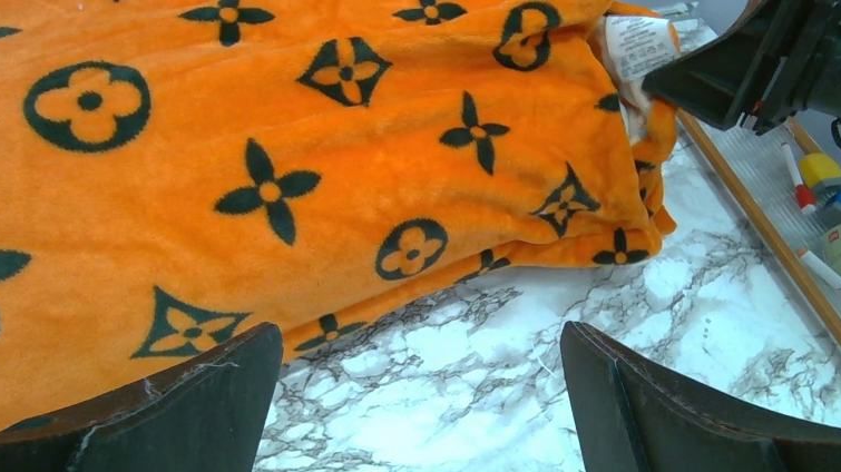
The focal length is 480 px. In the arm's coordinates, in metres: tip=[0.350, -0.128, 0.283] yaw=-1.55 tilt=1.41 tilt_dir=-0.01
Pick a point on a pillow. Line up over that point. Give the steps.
Pillow: at (280, 161)
Going straight down, the gripper lands at: (366, 467)
Error right in the picture ≈ -0.072 m
Error up in the picture ≈ 0.136 m
Picture right, in the arm's axes = (cos(yaw), sin(yaw)) = (cos(-1.55), sin(-1.55)) = (0.021, -1.000)
Picture up, in the arm's axes = (-sin(yaw), cos(yaw)) = (1.000, 0.021)
Move = error right × picture right + error up × picture up = -0.072 × (0.021, -1.000) + 0.136 × (1.000, 0.021) = (0.134, 0.075) m
Goal = tip + move = (0.350, -0.128) + (0.134, 0.075) = (0.484, -0.053) m
Length of the move = √(0.134² + 0.075²) = 0.154 m
Lined up before the move (within 0.02 m)? 0.154 ≥ 0.02, so no
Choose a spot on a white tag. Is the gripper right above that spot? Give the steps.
White tag: at (641, 45)
Going straight down, the gripper lands at: (366, 467)
Error right in the picture ≈ 0.173 m
Error up in the picture ≈ 0.274 m
Picture right, in the arm's axes = (cos(yaw), sin(yaw)) = (cos(-1.55), sin(-1.55)) = (0.021, -1.000)
Picture up, in the arm's axes = (-sin(yaw), cos(yaw)) = (1.000, 0.021)
Move = error right × picture right + error up × picture up = 0.173 × (0.021, -1.000) + 0.274 × (1.000, 0.021) = (0.278, -0.167) m
Goal = tip + move = (0.350, -0.128) + (0.278, -0.167) = (0.628, -0.295) m
Length of the move = √(0.278² + (-0.167)²) = 0.324 m
Lined up (within 0.02 m)? 0.324 ≥ 0.02, so no
